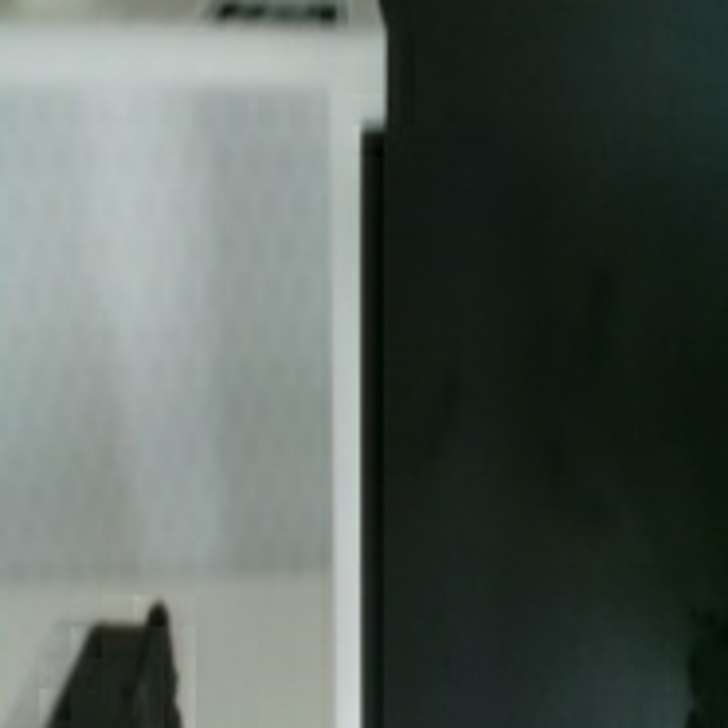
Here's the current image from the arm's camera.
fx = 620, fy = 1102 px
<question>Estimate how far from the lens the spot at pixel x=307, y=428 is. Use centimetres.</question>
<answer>Its depth is about 15.2 cm.</answer>
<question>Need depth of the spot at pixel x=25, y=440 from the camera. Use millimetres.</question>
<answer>It's roughly 151 mm from the lens.</answer>
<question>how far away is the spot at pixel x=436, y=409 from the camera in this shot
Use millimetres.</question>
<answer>I'd say 154 mm.</answer>
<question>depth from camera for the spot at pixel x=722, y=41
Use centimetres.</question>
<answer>Depth: 13.5 cm.</answer>
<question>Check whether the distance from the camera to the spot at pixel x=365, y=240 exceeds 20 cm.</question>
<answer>no</answer>
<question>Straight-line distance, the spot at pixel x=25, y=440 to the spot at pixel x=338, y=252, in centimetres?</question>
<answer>9.3 cm or so.</answer>
